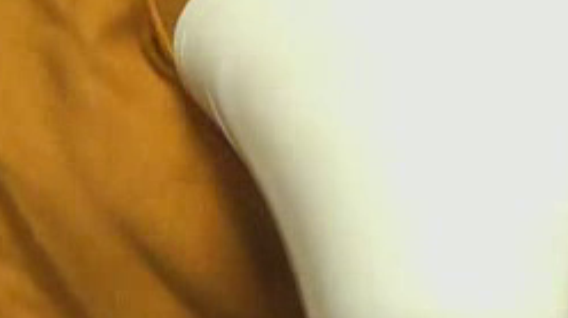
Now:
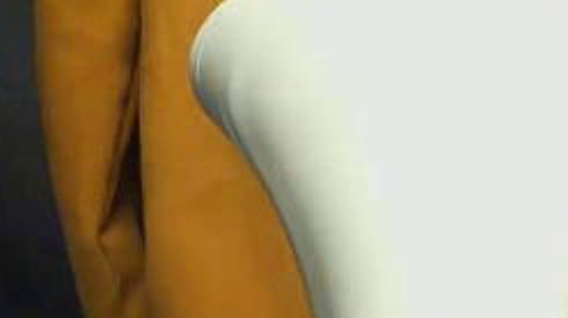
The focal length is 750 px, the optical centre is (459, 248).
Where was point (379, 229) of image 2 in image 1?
moved
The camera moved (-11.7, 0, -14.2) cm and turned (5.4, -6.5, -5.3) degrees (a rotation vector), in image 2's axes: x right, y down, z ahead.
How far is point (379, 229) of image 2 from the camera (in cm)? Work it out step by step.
Same point in image 1: it moved, so can't triangulate
Depth by eye ≈ 11.0 cm
